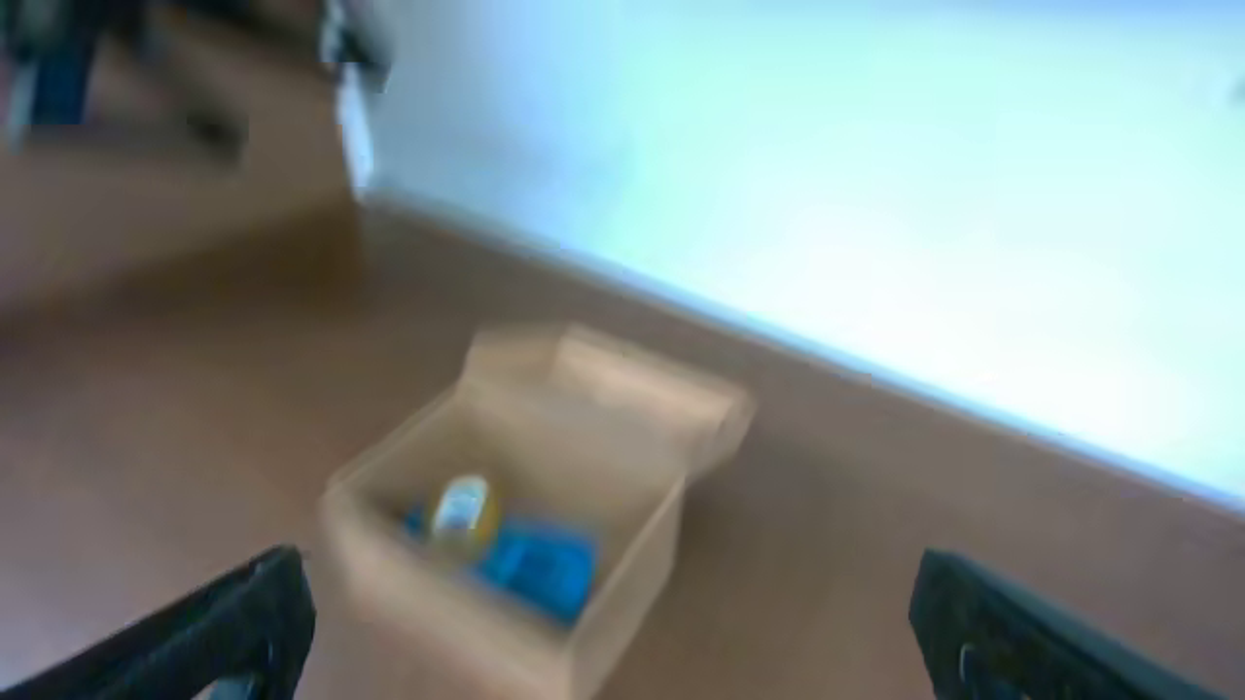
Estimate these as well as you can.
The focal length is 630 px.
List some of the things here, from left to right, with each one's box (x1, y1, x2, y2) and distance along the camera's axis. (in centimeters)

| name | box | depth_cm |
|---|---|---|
| cardboard box | [323, 329, 753, 700] | 44.6 |
| blue plastic object | [405, 508, 597, 626] | 42.6 |

